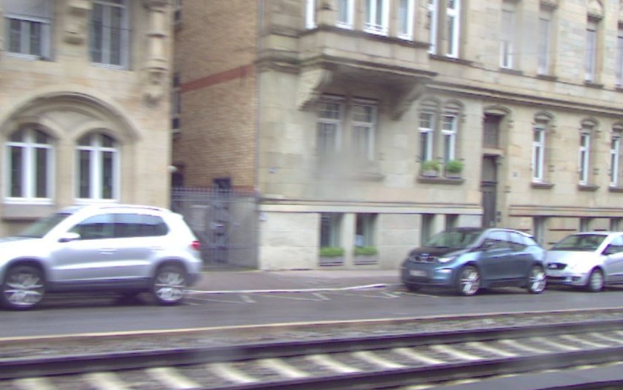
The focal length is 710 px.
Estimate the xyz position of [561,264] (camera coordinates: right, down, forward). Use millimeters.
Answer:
(6549, 1821, 20181)

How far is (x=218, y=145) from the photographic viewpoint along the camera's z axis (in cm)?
2099

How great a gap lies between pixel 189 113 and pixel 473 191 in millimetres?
9527

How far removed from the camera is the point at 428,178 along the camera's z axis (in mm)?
23050

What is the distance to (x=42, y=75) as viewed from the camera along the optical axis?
15311 millimetres

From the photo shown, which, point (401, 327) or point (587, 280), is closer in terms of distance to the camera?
point (401, 327)

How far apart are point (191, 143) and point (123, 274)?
1095 cm

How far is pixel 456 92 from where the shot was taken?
77.7ft

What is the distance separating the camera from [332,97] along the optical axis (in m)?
20.8

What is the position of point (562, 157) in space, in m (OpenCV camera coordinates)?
(8.82, -1.24, 27.33)

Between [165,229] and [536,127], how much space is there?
1828 centimetres

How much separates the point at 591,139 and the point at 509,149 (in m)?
4.70

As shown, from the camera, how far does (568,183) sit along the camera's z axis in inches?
1088

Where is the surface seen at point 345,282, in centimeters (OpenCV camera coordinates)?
(79, 203, 1745)

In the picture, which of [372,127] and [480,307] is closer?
[480,307]

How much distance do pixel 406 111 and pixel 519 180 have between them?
5.76 meters

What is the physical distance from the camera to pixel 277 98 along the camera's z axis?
762 inches

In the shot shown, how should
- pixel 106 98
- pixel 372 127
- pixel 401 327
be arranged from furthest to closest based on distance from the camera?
pixel 372 127
pixel 106 98
pixel 401 327

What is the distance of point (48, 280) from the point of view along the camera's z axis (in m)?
10.8

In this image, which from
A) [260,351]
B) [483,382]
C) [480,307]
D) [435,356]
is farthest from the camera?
[480,307]

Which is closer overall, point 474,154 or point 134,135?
point 134,135

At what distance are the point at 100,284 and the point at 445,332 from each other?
5.53 meters

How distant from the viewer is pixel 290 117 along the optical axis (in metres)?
19.6
